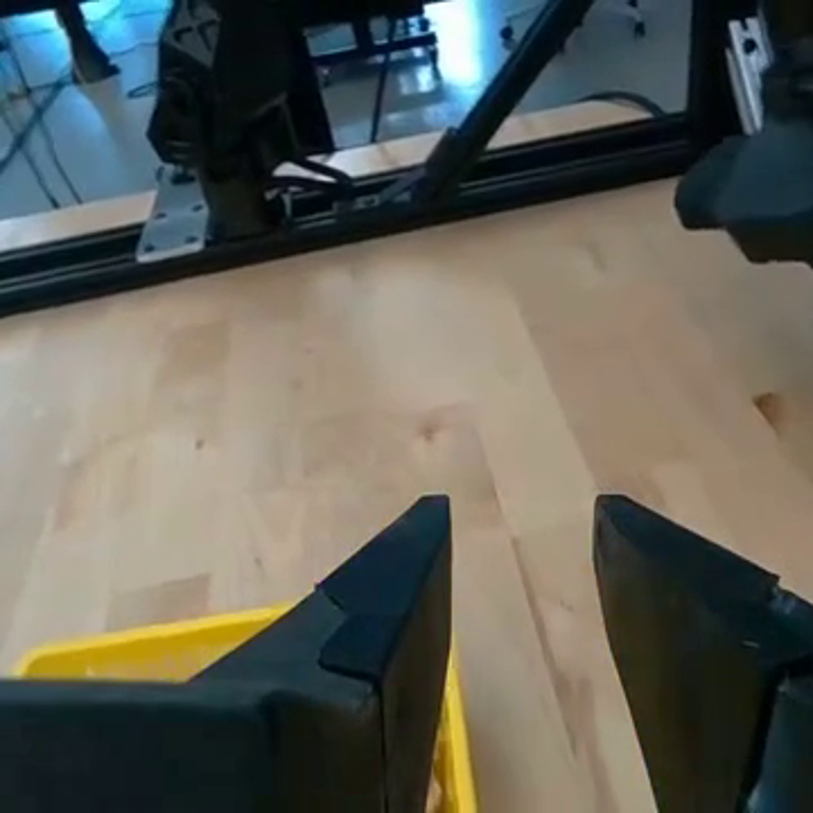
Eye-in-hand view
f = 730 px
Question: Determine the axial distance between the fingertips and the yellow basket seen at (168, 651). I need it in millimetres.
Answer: 114 millimetres

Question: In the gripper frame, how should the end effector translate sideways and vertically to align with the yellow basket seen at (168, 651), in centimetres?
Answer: Left: 11.2 centimetres, down: 11.0 centimetres

